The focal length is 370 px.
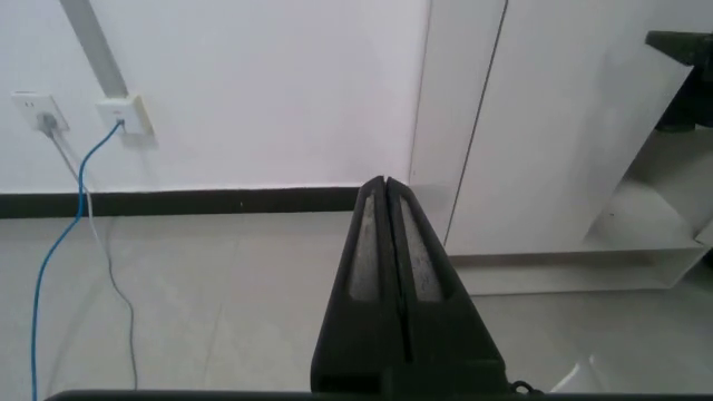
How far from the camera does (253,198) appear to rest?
0.731 m

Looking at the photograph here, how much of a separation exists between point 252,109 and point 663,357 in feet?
2.620

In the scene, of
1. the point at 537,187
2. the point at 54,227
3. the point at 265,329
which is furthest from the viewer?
the point at 54,227

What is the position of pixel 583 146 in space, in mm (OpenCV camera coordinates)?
(283, -71, 442)

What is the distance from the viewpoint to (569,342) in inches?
23.48

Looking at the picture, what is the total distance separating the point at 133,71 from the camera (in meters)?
0.575

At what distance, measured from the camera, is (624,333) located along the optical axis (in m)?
0.611

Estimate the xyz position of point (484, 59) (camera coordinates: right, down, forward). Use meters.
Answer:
(0.131, -0.144, 0.358)

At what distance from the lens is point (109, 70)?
56.4cm

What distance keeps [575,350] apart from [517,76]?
1.543 feet

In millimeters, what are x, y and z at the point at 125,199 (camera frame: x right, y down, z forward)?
(-445, -9, 713)

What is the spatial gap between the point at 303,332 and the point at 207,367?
151mm

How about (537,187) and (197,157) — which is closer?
(537,187)

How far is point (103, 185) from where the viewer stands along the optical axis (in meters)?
0.696

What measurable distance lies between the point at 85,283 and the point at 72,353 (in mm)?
128

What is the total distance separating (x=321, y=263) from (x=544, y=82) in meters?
0.465

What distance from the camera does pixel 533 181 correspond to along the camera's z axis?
47.3 cm

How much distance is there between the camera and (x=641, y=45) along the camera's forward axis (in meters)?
0.364

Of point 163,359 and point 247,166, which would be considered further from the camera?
point 247,166

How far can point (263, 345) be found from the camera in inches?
22.54

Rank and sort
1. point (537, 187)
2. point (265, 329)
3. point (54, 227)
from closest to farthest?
point (537, 187), point (265, 329), point (54, 227)

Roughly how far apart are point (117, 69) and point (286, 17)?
28.0cm

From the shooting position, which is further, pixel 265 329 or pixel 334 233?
pixel 334 233
